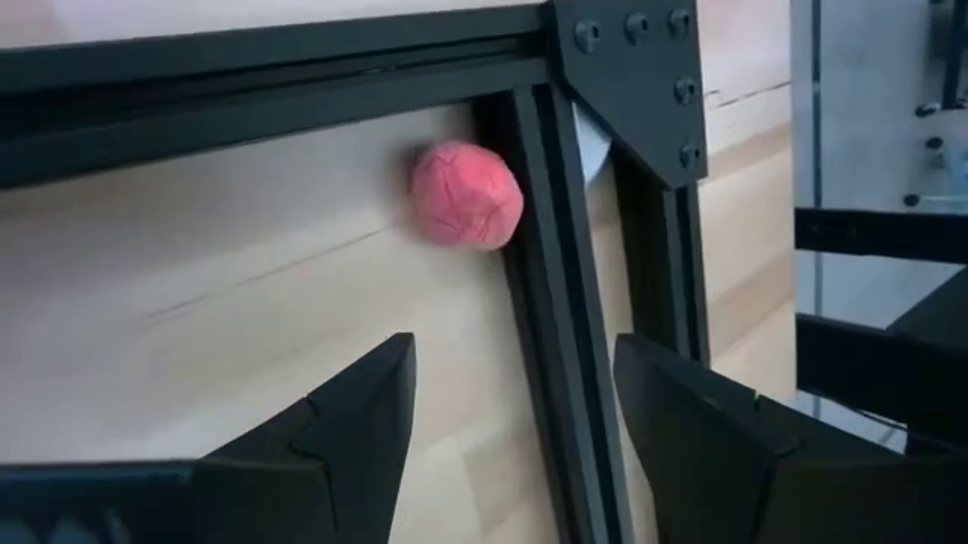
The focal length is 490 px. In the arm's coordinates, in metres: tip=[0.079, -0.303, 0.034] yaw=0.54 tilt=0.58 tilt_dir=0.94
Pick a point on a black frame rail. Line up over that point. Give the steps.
Black frame rail: at (112, 105)
Going straight down, the gripper lands at: (440, 317)
Error right in the image ~ -0.074 m
Error up in the image ~ 0.051 m
Image right, in the arm's axes = (cos(yaw), sin(yaw)) = (cos(0.54), sin(0.54)) = (0.858, 0.514)
Image up, in the arm's axes = (-sin(yaw), cos(yaw)) = (-0.514, 0.858)
Move = error right * image right + error up * image up = -0.074 * (0.858, 0.514) + 0.051 * (-0.514, 0.858) = (-0.090, 0.006) m
New position = tip + move = (0.079, -0.303) + (-0.090, 0.006) = (-0.011, -0.297) m
Distance to move = sqrt((-0.090)**2 + 0.006**2) = 0.090 m
Lined up before the move (within 0.02 m)? 0.090 >= 0.02, so no
